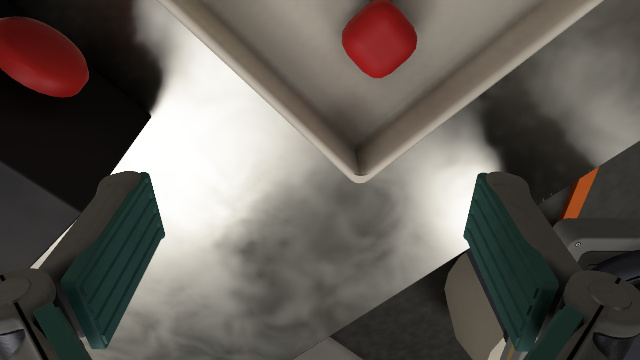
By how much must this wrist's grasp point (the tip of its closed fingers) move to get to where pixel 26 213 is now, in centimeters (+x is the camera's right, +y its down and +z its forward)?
(-15.7, 1.1, 10.1)

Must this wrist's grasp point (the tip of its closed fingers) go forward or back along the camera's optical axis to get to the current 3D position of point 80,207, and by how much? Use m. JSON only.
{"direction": "forward", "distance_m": 0.103}

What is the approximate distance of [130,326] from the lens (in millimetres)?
479

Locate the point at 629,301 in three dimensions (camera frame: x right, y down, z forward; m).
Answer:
(0.061, 0.024, 0.086)

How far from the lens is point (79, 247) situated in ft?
0.33

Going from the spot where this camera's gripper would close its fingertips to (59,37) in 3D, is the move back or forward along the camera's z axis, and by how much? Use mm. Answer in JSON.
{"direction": "forward", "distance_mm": 119}

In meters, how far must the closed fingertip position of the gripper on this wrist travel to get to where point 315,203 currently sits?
0.26

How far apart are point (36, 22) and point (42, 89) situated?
44 millimetres

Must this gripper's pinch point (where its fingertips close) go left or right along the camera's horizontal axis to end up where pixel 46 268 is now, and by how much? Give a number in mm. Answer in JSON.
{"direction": "left", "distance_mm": 58}

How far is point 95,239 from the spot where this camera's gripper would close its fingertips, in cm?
6.1

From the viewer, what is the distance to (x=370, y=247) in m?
0.43

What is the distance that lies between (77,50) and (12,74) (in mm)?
44

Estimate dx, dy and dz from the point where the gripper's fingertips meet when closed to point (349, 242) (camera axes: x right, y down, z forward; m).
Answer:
(0.031, 0.054, 0.288)

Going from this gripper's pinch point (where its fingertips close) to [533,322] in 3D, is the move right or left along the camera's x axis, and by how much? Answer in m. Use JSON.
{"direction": "right", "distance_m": 0.050}

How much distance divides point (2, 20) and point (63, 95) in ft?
0.15

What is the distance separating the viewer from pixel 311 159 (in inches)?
14.71

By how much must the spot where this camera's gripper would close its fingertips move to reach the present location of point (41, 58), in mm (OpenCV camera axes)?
(-148, -73, 99)

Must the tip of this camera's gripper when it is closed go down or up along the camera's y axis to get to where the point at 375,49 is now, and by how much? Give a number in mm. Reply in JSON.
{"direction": "up", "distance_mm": 91}

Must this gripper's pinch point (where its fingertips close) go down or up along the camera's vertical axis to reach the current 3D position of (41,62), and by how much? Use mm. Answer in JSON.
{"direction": "up", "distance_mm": 70}

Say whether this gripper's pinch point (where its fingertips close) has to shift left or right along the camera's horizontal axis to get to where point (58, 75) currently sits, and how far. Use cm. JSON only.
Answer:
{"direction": "left", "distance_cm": 14.2}
